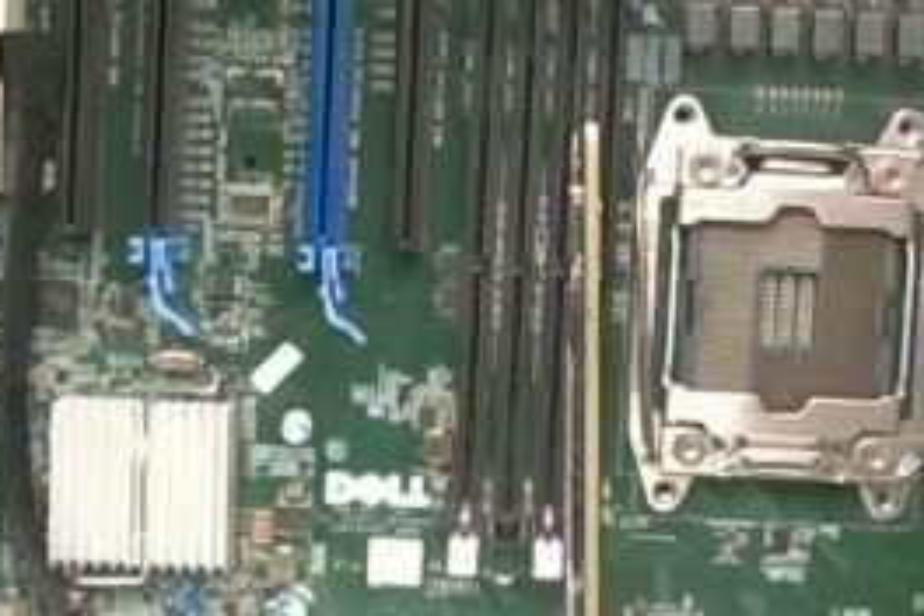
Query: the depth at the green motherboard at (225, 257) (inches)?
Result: 13.6 in.
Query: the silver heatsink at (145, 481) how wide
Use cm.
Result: 4.7 cm.
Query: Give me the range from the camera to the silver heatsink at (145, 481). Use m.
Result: 0.340 m.
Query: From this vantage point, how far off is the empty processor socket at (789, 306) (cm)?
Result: 34.4 cm.
